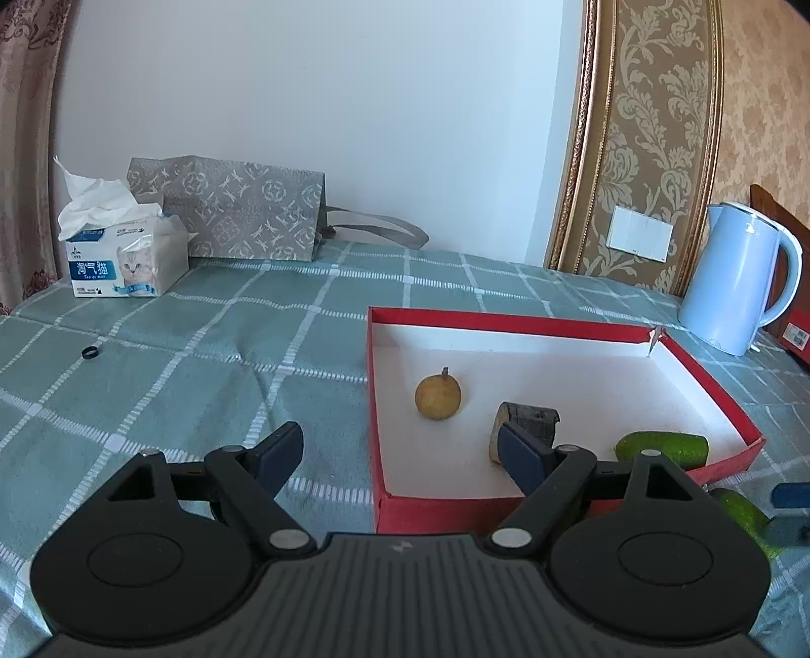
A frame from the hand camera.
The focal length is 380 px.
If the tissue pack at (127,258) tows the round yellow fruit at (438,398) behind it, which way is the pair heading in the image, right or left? Left
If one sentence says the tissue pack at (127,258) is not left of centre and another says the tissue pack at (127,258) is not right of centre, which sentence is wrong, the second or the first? The first
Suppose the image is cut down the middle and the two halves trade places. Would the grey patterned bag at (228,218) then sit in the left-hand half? No
